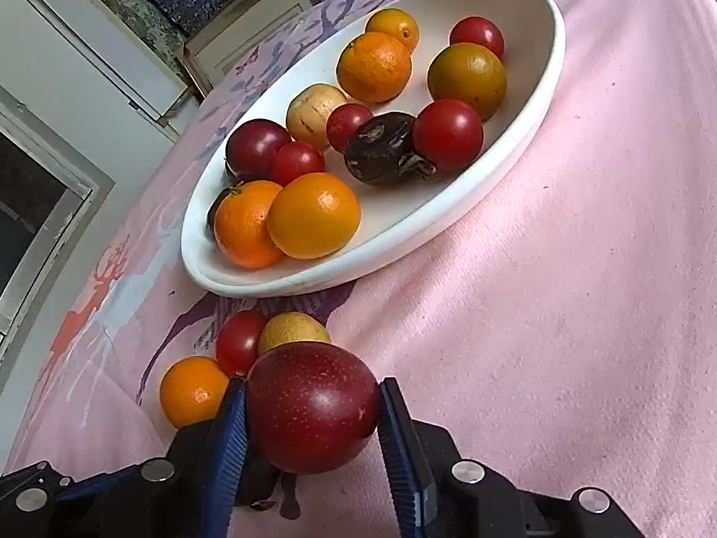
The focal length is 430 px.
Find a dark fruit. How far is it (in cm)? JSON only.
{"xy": [313, 403], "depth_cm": 10.4}
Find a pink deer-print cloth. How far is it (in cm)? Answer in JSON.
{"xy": [648, 321], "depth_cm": 9.5}
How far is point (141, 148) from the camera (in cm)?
140.0
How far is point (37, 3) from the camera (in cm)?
105.8
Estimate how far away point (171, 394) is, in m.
0.181
